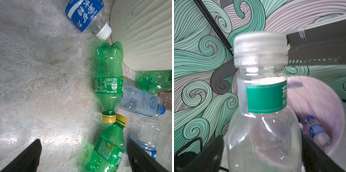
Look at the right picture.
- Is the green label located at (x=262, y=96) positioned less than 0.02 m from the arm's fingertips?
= no
